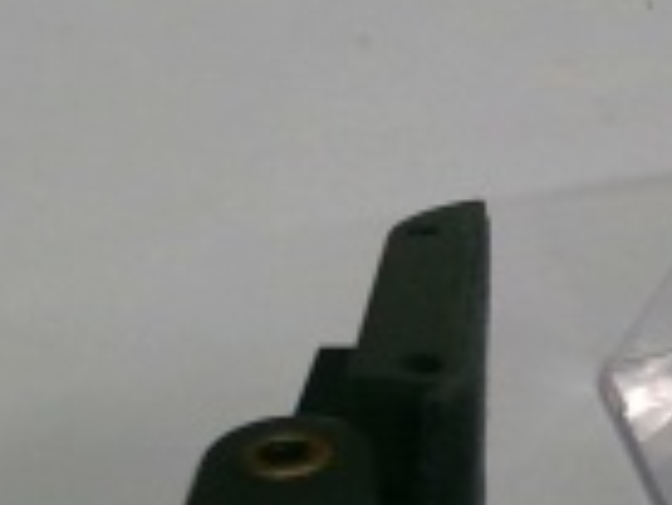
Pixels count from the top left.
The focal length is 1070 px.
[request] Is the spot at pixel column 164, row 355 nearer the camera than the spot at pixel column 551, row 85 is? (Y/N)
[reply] Y
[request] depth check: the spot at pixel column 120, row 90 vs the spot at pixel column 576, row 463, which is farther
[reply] spot at pixel column 120, row 90
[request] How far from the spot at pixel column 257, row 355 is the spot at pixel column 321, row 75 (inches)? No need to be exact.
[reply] 3
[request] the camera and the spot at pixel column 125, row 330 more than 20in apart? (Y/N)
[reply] N
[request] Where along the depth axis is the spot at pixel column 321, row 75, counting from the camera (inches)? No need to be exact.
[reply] 10
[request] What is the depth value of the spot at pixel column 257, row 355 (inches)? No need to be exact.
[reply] 8
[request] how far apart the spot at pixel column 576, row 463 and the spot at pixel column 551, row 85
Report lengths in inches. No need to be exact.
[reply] 4
